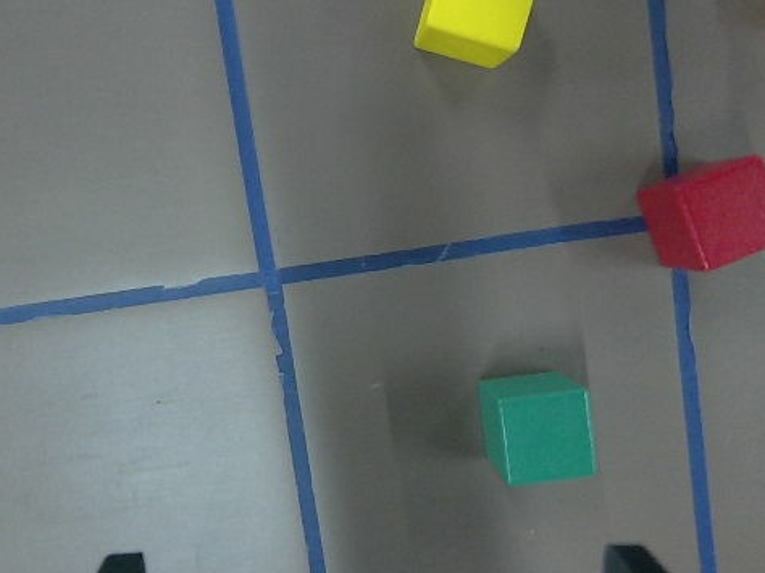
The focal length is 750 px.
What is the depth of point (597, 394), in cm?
45.2
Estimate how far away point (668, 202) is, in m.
0.40
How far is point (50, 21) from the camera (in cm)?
42.3
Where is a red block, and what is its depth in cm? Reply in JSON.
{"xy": [710, 217], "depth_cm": 39.1}
